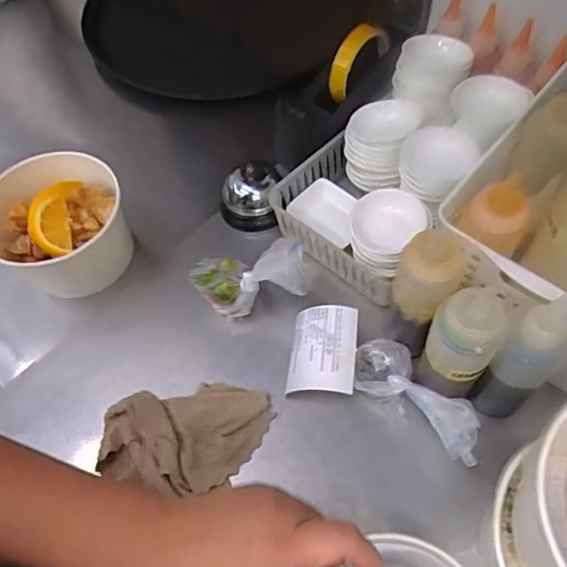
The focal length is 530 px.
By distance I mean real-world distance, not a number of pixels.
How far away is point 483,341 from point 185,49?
2.608ft

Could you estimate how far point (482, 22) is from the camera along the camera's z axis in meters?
0.52

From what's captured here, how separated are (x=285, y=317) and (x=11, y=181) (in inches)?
12.27

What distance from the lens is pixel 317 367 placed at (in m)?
0.46

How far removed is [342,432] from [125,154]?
715mm

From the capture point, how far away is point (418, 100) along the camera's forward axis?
0.55 m

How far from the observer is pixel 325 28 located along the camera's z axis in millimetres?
924

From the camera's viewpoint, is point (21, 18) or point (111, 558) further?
point (21, 18)

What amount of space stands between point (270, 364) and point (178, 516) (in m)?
0.22

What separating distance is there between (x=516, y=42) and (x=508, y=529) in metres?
0.43

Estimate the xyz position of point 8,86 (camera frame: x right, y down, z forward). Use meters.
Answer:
(-0.436, -0.312, 0.866)

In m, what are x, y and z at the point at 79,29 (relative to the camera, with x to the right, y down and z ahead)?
(-0.350, -0.435, 0.931)

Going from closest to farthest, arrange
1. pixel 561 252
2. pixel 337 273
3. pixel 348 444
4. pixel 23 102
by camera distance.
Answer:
pixel 561 252, pixel 348 444, pixel 337 273, pixel 23 102

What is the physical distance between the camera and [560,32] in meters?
0.48

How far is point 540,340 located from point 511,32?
33.1 centimetres

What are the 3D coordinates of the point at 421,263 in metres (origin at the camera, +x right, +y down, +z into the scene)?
(0.100, -0.015, 0.382)

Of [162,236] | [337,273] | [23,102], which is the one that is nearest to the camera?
[337,273]

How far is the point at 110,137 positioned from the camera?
0.96m

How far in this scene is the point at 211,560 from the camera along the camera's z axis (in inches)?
10.96

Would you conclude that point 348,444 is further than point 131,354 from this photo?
No

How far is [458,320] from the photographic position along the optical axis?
350mm

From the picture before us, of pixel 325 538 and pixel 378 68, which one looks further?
pixel 378 68

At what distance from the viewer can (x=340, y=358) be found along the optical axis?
1.501 ft
